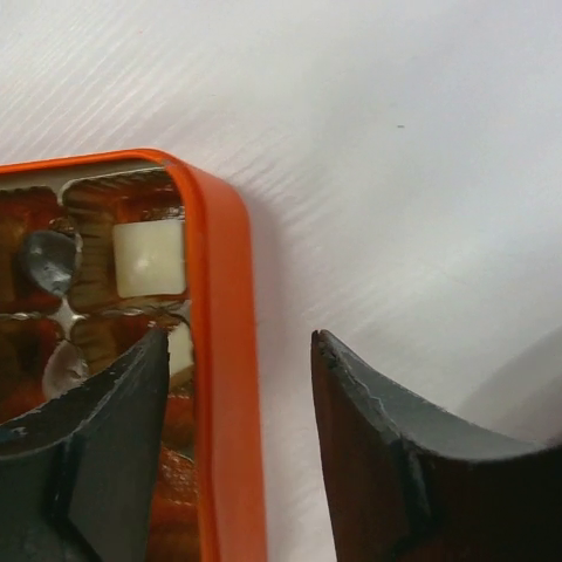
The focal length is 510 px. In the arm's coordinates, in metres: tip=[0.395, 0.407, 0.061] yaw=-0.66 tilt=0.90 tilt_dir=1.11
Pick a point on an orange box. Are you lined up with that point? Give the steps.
Orange box: at (210, 205)
Going straight down, the gripper lands at: (267, 325)
Error right in the image ≈ -0.008 m
Error up in the image ≈ 0.039 m
Image right, in the arm's axes = (cos(yaw), sin(yaw)) = (cos(-0.66), sin(-0.66)) = (0.790, -0.613)
Image up, in the arm's axes = (-sin(yaw), cos(yaw)) = (0.613, 0.790)
Move = error right × image right + error up × image up = -0.008 × (0.790, -0.613) + 0.039 × (0.613, 0.790) = (0.018, 0.036) m
Goal = tip + move = (0.395, 0.407) + (0.018, 0.036) = (0.413, 0.443) m
Distance to move = √(0.018² + 0.036²) = 0.040 m
Lined up (within 0.02 m)? 0.040 ≥ 0.02, so no
